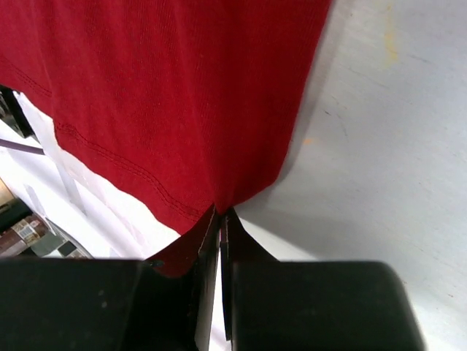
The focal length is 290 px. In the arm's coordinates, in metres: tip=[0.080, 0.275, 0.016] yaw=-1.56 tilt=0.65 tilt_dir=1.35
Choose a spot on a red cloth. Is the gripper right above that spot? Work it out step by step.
Red cloth: at (174, 95)
Going straight down, the gripper lands at: (225, 208)
Gap right in the picture ≈ -0.024 m
Gap up in the picture ≈ 0.057 m
Picture right, in the arm's axes = (cos(yaw), sin(yaw)) = (cos(-1.56), sin(-1.56)) = (0.011, -1.000)
Picture up, in the arm's axes = (-sin(yaw), cos(yaw)) = (1.000, 0.011)
Move = gap right * picture right + gap up * picture up = -0.024 * (0.011, -1.000) + 0.057 * (1.000, 0.011) = (0.057, 0.025) m
Goal = tip + move = (0.080, 0.275) + (0.057, 0.025) = (0.137, 0.300) m
Distance to move = sqrt(0.057^2 + 0.025^2) = 0.062 m
Lined up (within 0.02 m)? 0.062 >= 0.02, so no
